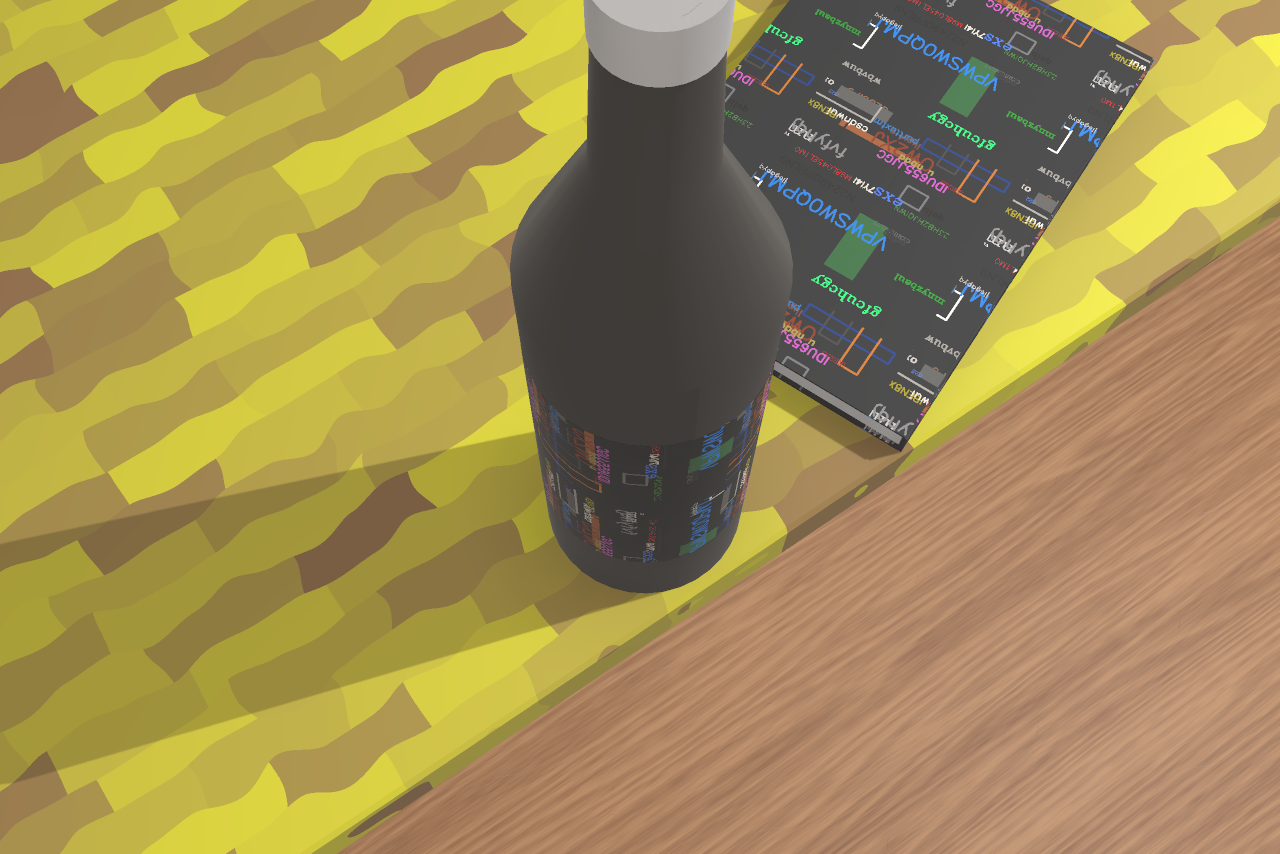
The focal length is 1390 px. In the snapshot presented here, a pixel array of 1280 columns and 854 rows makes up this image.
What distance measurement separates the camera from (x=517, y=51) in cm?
62.7

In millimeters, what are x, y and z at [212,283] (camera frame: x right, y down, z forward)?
(-179, -60, 580)

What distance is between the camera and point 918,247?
0.573 metres

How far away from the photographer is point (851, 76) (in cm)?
60.6

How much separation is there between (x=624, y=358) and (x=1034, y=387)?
126.4 centimetres

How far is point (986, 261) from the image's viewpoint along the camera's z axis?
0.570 metres

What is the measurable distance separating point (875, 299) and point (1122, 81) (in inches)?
6.20

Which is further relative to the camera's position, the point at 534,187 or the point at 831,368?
the point at 534,187

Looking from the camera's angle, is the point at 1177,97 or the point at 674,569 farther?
the point at 1177,97

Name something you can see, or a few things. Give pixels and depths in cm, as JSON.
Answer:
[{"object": "book", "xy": [914, 177], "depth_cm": 58.6}]

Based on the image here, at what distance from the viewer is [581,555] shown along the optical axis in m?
0.513

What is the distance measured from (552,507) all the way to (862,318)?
154mm

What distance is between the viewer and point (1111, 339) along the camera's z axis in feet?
5.113

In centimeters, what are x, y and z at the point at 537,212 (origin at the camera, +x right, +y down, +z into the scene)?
(-2.6, -5.5, 35.7)

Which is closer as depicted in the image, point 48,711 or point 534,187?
point 48,711

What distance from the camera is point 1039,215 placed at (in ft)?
1.900

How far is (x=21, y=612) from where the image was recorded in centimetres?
52.5

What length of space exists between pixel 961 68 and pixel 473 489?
28.1 cm
